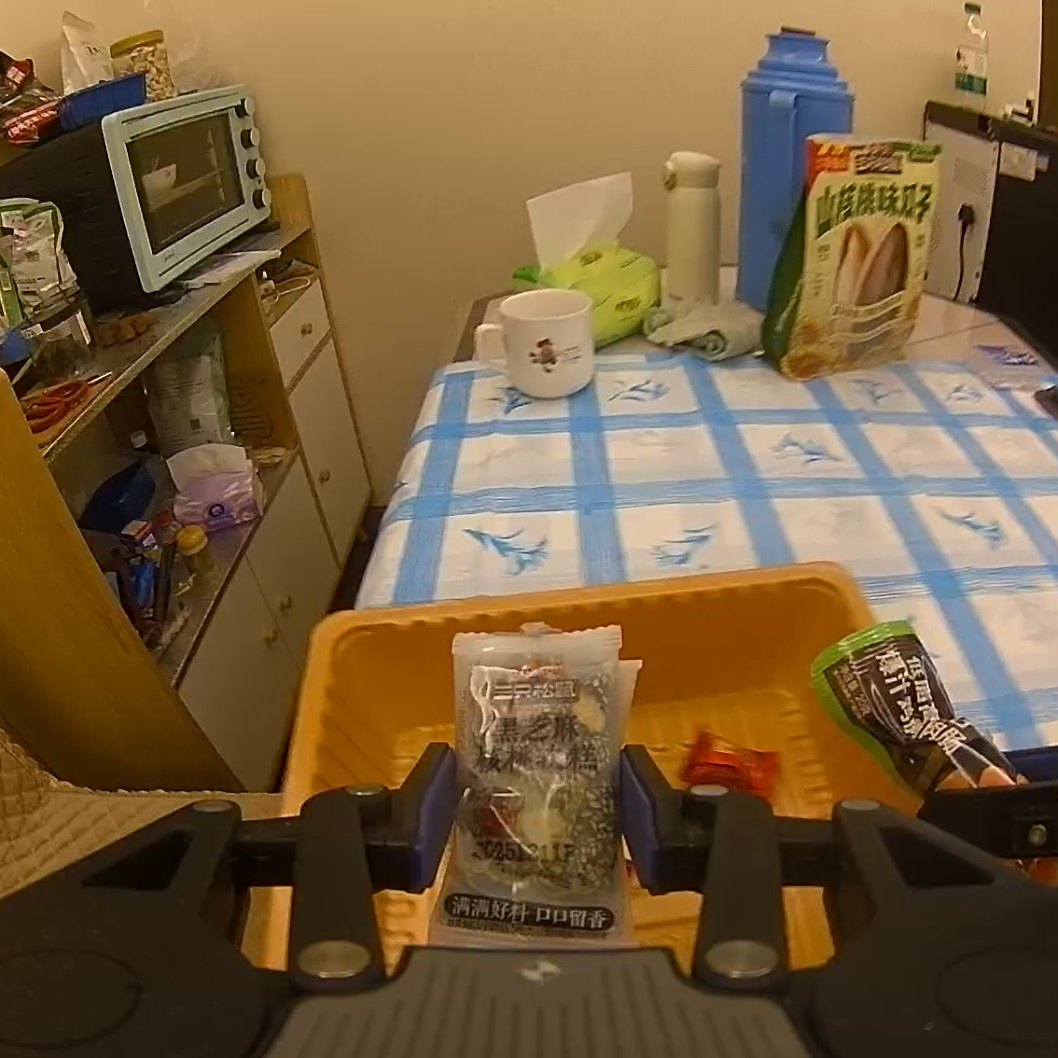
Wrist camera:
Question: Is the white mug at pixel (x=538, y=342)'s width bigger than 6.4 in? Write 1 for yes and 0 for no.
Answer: 0

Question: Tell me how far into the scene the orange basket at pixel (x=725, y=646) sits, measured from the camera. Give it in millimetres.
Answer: 344 mm

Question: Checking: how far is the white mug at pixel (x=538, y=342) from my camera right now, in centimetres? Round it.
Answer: 57 cm

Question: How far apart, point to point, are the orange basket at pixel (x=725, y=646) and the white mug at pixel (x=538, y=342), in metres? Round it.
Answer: 0.35 m

